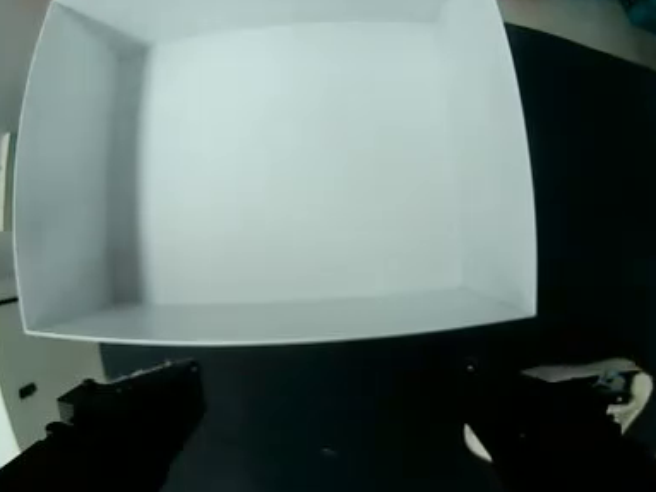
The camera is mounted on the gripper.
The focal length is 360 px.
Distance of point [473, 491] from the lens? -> about 35.3 cm
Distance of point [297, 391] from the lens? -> about 34.9 cm
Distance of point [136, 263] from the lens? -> about 34.5 cm
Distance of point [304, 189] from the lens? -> about 34.2 cm
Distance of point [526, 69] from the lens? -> about 34.1 cm
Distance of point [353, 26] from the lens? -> about 33.7 cm
